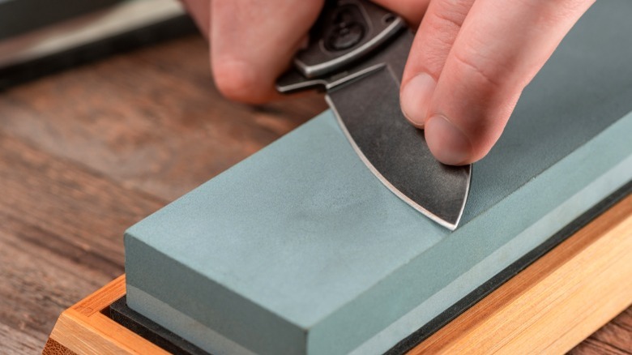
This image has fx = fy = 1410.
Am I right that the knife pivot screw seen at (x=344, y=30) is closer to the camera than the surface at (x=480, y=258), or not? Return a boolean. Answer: false
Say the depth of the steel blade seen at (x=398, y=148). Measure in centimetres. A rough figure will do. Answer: It's 38 cm away.
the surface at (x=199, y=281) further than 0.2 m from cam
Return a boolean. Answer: true
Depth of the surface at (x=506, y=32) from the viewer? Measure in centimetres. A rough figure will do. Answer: Estimated at 35 cm.
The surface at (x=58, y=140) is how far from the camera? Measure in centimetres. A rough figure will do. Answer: 50 cm or so.
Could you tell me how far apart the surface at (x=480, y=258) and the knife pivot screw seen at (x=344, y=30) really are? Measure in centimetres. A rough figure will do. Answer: Close to 9 cm.
